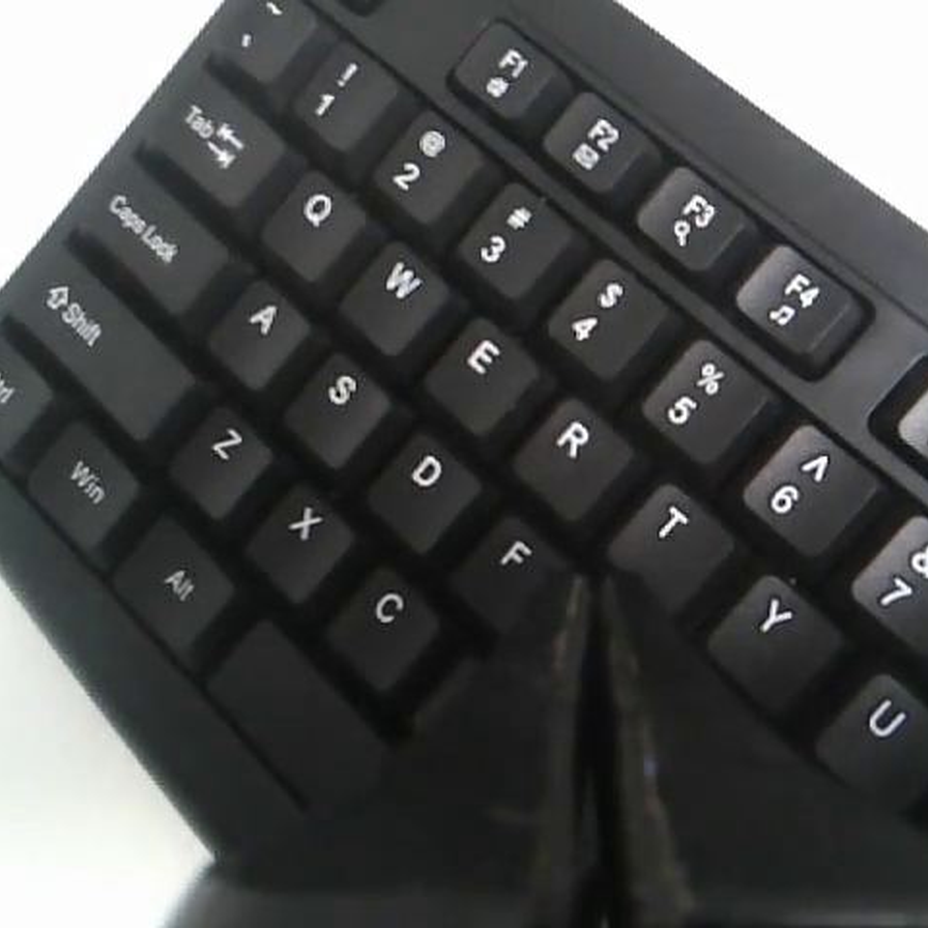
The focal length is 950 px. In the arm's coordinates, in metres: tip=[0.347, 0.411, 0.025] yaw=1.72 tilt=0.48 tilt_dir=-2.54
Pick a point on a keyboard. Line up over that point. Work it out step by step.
Keyboard: pixel (416, 319)
Going straight down, the gripper lands at: (616, 668)
Error right in the picture ≈ -0.033 m
Error up in the picture ≈ 0.051 m
Picture right, in the arm's axes = (cos(yaw), sin(yaw)) = (cos(1.72), sin(1.72)) = (-0.149, 0.989)
Picture up, in the arm's axes = (-sin(yaw), cos(yaw)) = (-0.989, -0.149)
Move = error right × picture right + error up × picture up = -0.033 × (-0.149, 0.989) + 0.051 × (-0.989, -0.149) = (-0.046, -0.040) m
Target = tip + move = (0.347, 0.411) + (-0.046, -0.040) = (0.301, 0.371) m
Length of the move = √((-0.046)² + (-0.040)²) = 0.061 m
Already lined up (within 0.02 m)? 0.061 ≥ 0.02, so no
